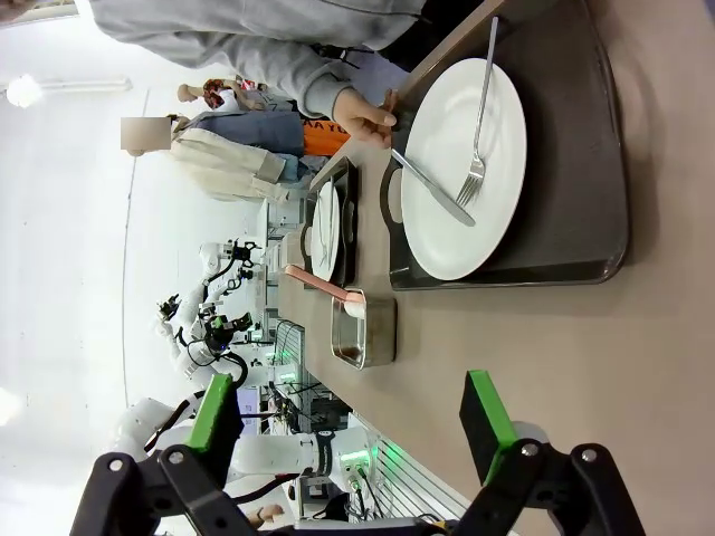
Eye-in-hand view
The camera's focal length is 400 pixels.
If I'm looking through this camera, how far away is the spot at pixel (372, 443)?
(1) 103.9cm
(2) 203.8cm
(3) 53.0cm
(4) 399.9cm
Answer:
1
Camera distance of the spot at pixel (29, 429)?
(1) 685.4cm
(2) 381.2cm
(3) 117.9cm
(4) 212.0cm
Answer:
2
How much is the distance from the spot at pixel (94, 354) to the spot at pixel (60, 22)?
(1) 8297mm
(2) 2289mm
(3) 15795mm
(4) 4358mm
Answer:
4
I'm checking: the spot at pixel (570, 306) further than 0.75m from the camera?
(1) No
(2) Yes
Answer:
1
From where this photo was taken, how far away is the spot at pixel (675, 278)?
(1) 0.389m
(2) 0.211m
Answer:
2
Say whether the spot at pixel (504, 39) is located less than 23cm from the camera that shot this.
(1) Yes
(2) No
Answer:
2
